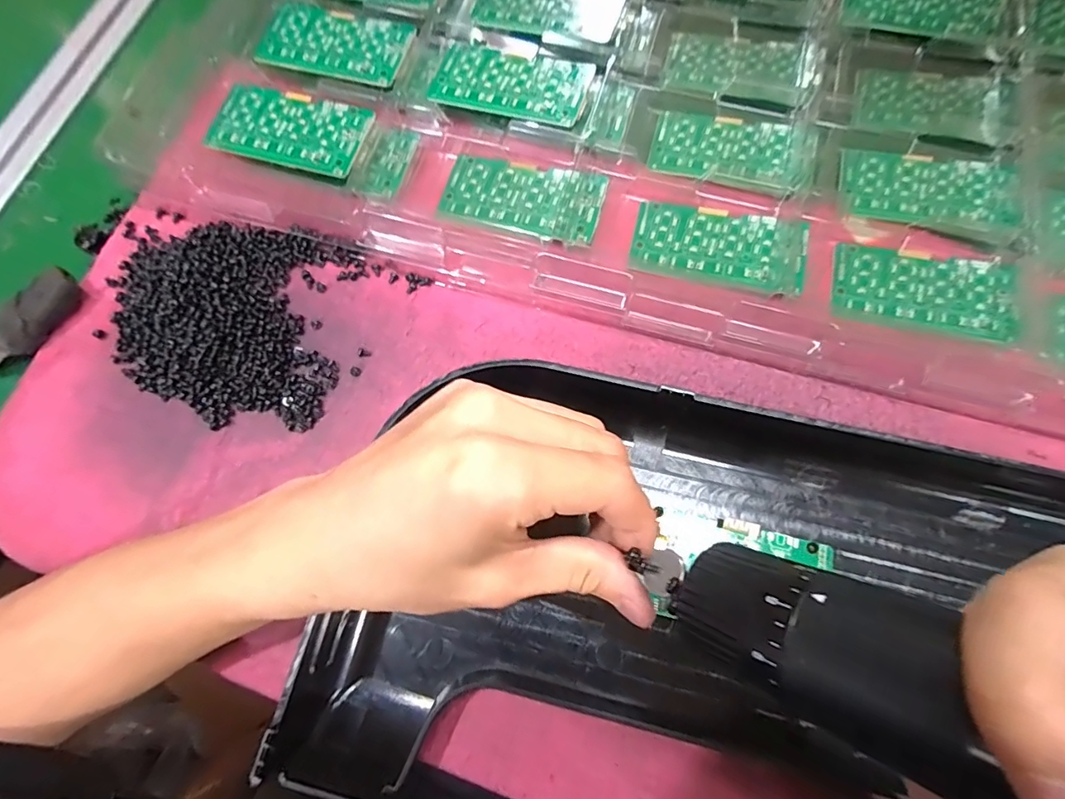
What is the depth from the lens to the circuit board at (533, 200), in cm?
29.5
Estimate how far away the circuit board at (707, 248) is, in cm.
28.3
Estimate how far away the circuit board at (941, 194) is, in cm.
29.4
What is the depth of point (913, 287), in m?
0.268
